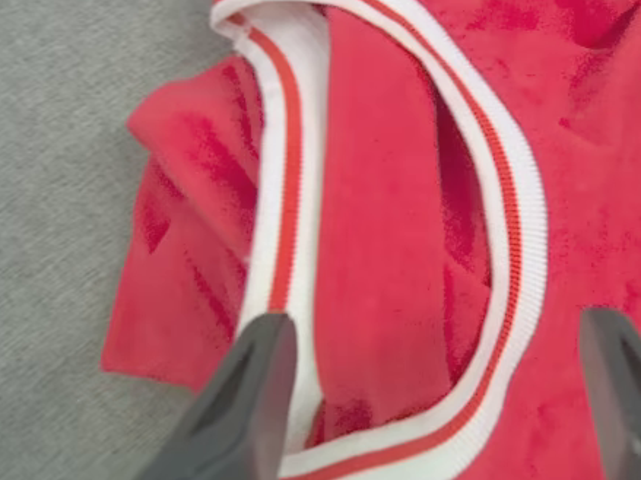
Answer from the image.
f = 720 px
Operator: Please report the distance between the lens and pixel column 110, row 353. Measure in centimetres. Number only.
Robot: 21.8
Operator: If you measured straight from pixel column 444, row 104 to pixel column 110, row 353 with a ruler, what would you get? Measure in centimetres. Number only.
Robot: 12.0
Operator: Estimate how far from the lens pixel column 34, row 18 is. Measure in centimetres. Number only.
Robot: 26.2
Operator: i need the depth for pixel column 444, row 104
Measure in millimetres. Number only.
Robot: 164
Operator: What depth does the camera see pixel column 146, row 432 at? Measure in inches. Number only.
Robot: 8.6
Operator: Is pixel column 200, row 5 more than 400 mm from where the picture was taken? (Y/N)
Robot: N
